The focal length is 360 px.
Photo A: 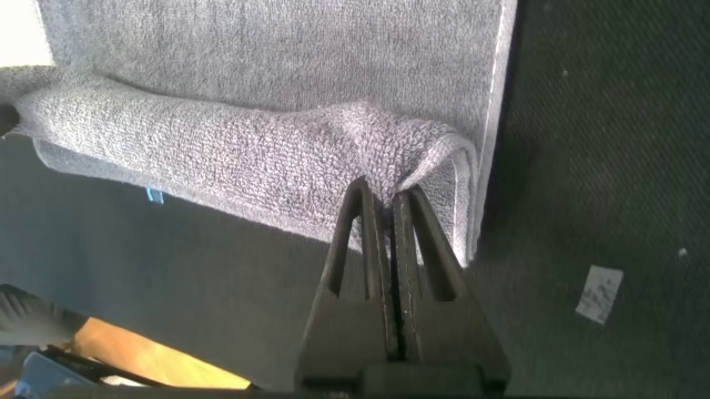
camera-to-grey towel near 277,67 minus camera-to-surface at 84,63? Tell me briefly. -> -0.056 m, approximately.
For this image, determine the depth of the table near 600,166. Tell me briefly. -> Estimated at 0.163 m.
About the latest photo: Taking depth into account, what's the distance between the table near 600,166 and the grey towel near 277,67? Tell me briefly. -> 0.173 m or so.
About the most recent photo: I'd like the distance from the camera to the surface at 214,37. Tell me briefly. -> Approximately 0.216 m.
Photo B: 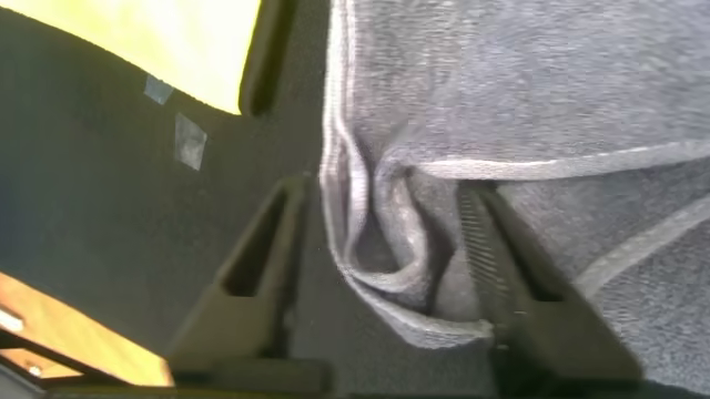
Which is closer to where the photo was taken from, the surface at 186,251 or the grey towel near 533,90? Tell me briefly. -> The grey towel near 533,90 is closer to the camera.
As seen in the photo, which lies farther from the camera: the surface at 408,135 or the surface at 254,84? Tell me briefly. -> The surface at 254,84 is deeper.
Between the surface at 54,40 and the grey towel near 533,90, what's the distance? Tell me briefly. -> ~0.260 m
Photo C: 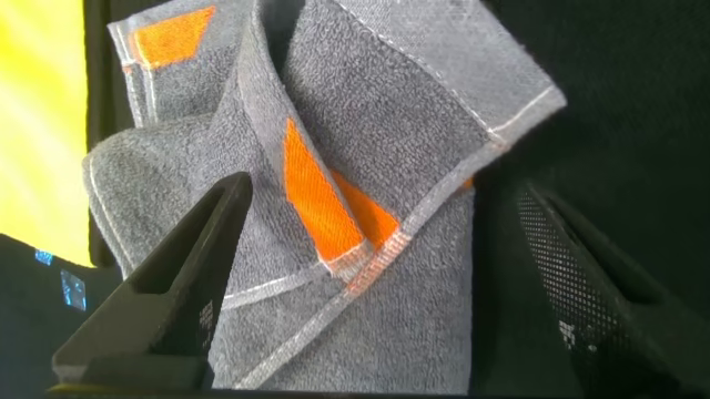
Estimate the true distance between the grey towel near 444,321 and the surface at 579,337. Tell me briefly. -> I'd say 0.064 m.
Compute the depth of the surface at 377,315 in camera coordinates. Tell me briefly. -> I'd say 0.145 m.
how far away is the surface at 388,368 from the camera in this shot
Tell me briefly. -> Depth: 0.151 m.
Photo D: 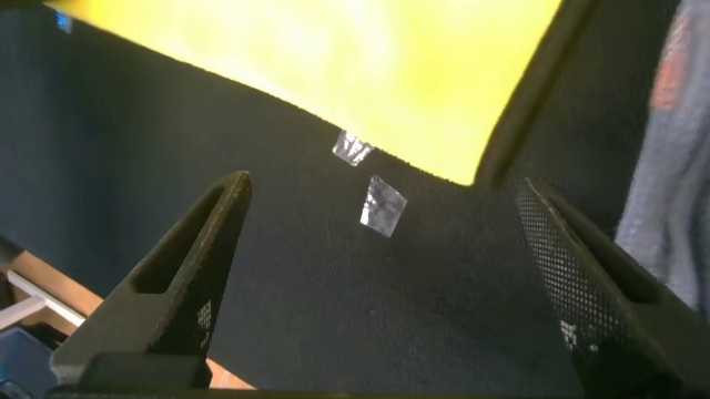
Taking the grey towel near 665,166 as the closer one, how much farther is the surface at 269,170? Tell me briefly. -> Roughly 0.089 m farther from the camera.
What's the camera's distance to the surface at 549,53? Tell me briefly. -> 0.129 m or so.
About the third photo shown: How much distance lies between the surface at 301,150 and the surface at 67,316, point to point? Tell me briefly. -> It comes to 0.254 m.
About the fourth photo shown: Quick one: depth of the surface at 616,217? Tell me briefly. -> It's 0.141 m away.
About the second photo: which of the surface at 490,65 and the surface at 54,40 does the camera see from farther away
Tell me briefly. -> It would be the surface at 54,40.
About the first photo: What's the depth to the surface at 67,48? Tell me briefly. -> 0.266 m, roughly.
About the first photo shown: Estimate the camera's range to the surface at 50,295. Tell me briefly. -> 0.457 m.
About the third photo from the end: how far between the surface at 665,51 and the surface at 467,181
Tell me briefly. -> 0.066 m or so.
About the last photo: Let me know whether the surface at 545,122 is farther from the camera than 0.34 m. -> No
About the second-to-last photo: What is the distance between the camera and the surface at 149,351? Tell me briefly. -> Roughly 0.063 m from the viewpoint.
